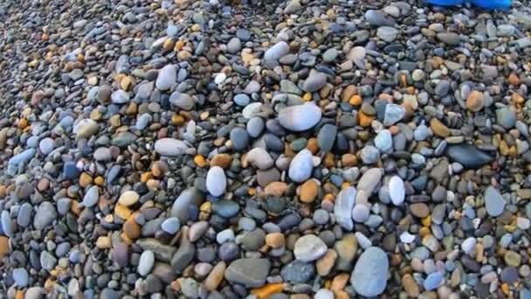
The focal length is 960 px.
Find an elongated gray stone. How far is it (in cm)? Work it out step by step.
Location: (468, 156)
Edge pixels: (446, 150), (493, 160)
Apparent size = √((493 - 446)² + (160 - 150)²) = 48 px
Real size ≈ 6.9 cm
Depth = focal length · real size / apparent size = 960 · 6.9 / 48 = 138.0 cm
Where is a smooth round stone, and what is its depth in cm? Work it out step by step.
Location: (299, 117)
Edge pixels: (279, 121), (321, 113)
Apparent size = √((321 - 279)² + (121 - 113)²) = 43 px
Real size ≈ 6.3 cm
Depth = focal length · real size / apparent size = 960 · 6.3 / 43 = 140.7 cm
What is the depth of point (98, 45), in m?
1.671
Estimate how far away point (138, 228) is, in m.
1.359
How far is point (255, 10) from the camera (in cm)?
169.0
